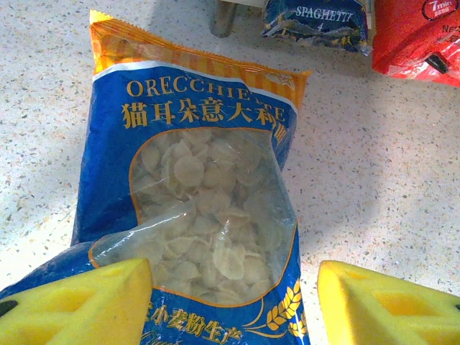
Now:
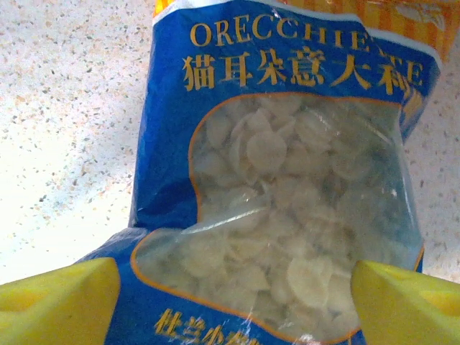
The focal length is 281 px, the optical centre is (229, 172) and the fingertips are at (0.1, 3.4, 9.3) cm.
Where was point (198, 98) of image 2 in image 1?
[134, 134]
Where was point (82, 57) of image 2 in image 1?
[17, 105]
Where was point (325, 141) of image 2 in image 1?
[230, 161]
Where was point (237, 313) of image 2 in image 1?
[178, 292]
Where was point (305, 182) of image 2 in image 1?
[219, 192]
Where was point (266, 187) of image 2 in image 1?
[191, 198]
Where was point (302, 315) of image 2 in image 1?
[227, 288]
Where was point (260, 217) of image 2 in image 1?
[188, 219]
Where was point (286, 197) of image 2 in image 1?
[206, 204]
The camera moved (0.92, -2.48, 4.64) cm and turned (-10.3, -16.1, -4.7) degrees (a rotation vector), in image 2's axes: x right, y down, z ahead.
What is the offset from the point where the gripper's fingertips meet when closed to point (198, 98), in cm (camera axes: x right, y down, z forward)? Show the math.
In image 1: (134, 134)
Lens distortion: small
Corrected for the turn = (134, 134) rotated by (10.3, 16.1, 4.7) degrees = (220, 79)
Parallax in x = 220 − 198 = 22 px
Pixels from centre = 220 − 229 = -9 px
Depth = (focal length × move right − pixels from centre × move ahead) / parallax = (281 × 0.92 − (-9) × 4.64) / 22 = (258.52 − (-41.76)) / 22 = 300.28 / 22 = 13.6 cm
Right of the camera = (x − centre x) × depth / focal length = (198 − 229) × 13.6 / 281 = -1.5 cm
Down from the camera = (y − centre y) × depth / focal length = (98 − 172) × 13.6 / 281 = -3.6 cm
From the fingertips = (right, down, depth) − fingertips = (-1.5, -3.6, 13.6) − (0.1, 3.4, 9.3) = (-1.6, -7.0, 4.3) cm
Is that point where the fingertips would close? no
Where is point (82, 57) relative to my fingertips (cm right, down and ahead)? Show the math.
In image 1: (17, 105)
Lens distortion: small
Corrected for the turn = (17, 105) rotated by (10.3, 16.1, 4.7) degrees = (120, 50)
Parallax in x = 120 − 82 = 38 px
Pixels from centre = 120 − 229 = -109 px
Depth = (focal length × move right − pixels from centre × move ahead) / parallax = (281 × 0.92 − (-109) × 4.64) / 38 = (258.52 − (-505.76)) / 38 = 764.28 / 38 = 20.1 cm
Right of the camera ≈ -10.7 cm
Down from the camera ≈ -8.3 cm
From the fingertips = (right, down, depth) − fingertips = (-10.7, -8.3, 20.1) − (0.1, 3.4, 9.3) = (-10.8, -11.7, 10.8) cm
Is that point where the fingertips would close? no
